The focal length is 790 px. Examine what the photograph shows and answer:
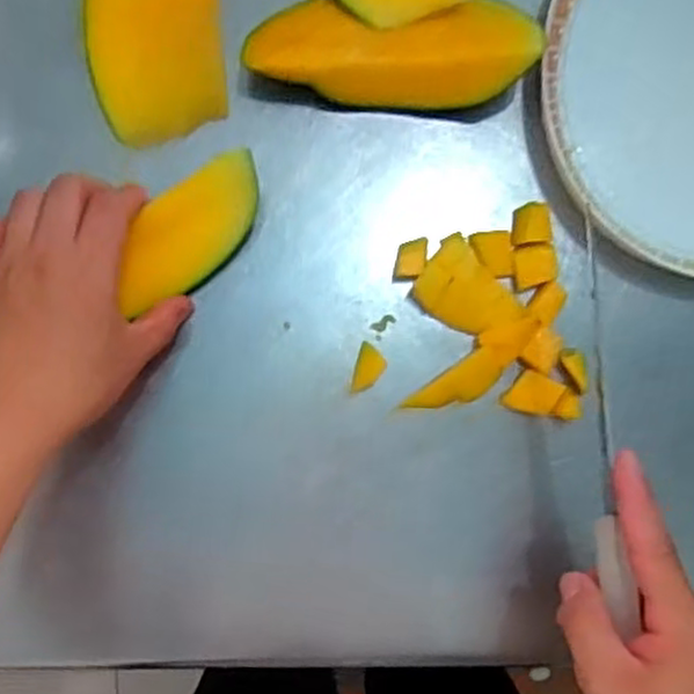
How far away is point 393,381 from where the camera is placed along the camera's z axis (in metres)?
0.44

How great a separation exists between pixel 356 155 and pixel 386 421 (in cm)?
14.0

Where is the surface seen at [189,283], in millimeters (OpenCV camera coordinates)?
(-84, -30, 426)

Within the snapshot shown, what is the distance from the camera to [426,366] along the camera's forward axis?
441 millimetres

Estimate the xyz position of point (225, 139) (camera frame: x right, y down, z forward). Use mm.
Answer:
(-66, -105, 447)

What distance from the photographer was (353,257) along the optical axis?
0.44 metres

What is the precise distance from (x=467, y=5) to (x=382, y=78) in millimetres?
48

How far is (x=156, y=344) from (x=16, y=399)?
85 mm

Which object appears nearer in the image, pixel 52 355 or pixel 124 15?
pixel 52 355

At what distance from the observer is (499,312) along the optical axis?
1.414ft

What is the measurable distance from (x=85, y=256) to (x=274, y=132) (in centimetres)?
13.1

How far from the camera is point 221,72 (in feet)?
1.45

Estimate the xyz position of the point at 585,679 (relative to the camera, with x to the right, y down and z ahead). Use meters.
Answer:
(0.105, 0.147, 0.334)

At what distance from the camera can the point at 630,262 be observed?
44.6cm

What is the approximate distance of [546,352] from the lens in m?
0.43

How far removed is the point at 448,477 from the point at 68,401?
0.701 feet

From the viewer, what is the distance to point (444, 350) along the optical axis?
17.29 inches

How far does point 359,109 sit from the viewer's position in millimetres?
446

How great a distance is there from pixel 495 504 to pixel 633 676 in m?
0.14

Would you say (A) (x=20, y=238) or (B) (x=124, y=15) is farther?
(B) (x=124, y=15)

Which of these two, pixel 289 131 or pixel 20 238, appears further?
pixel 289 131
